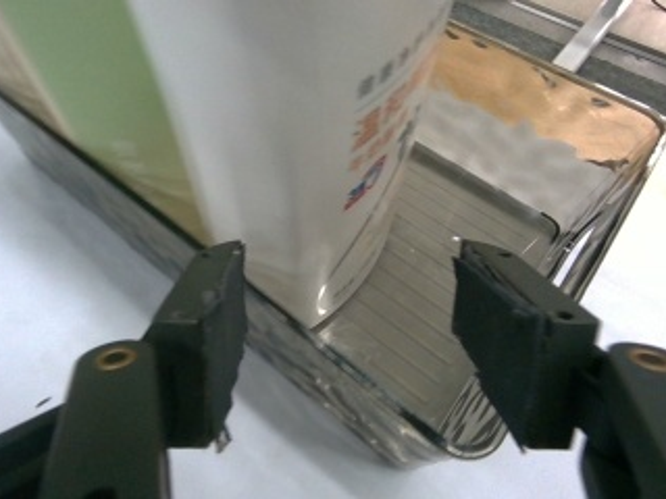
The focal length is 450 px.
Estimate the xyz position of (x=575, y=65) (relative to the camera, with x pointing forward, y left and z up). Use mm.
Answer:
(1257, -659, 503)

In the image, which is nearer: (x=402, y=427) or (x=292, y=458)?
(x=402, y=427)

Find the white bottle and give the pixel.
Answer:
(288, 125)

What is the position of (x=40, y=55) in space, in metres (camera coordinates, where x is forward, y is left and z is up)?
(0.120, 0.081, 0.054)

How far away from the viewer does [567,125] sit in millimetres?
203

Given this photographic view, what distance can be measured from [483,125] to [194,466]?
0.202m

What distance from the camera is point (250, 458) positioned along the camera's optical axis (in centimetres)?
17.7

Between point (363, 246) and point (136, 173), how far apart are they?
0.084 m

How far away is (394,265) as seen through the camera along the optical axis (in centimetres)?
22.2

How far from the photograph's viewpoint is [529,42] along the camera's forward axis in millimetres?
1336

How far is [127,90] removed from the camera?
0.123 m

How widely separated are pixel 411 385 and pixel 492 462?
4.2cm

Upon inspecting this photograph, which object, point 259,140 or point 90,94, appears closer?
point 259,140

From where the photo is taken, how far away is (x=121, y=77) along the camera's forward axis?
0.391 ft

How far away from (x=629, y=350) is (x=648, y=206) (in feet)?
0.729

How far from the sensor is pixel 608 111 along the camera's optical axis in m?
0.187

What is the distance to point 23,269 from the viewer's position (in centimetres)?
21.1

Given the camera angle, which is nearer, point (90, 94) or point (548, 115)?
point (90, 94)
